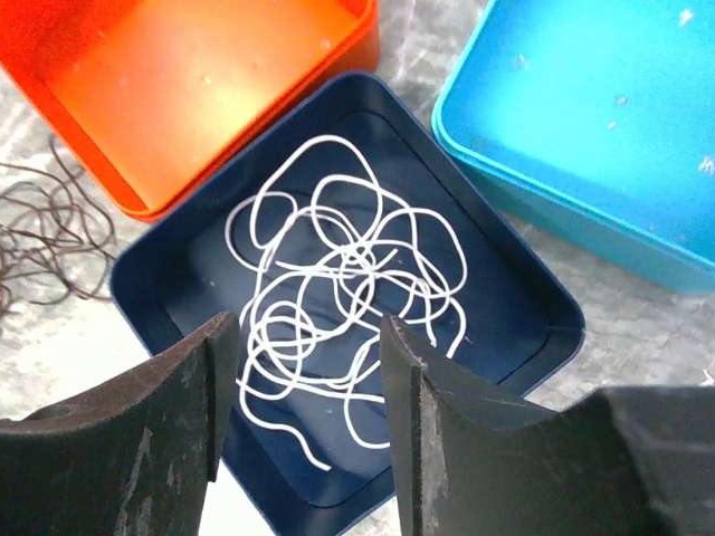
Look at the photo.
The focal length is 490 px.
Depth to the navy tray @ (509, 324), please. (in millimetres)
It's roughly 286 millimetres from the lens.
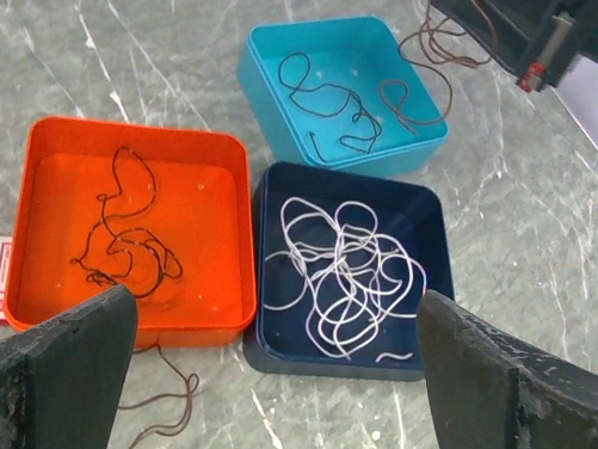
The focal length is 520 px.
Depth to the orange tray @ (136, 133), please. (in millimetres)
It's roughly 460 millimetres from the lens.
